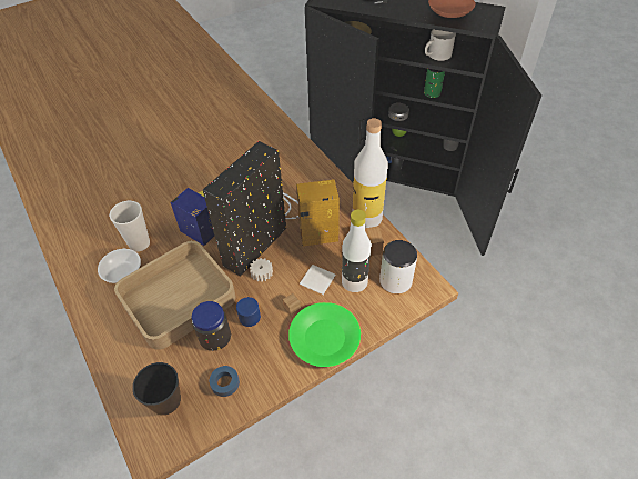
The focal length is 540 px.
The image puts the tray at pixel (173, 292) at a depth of 1.24 m.
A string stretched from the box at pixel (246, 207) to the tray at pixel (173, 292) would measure 0.28 m.
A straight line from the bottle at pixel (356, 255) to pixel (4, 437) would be 1.44 m long.
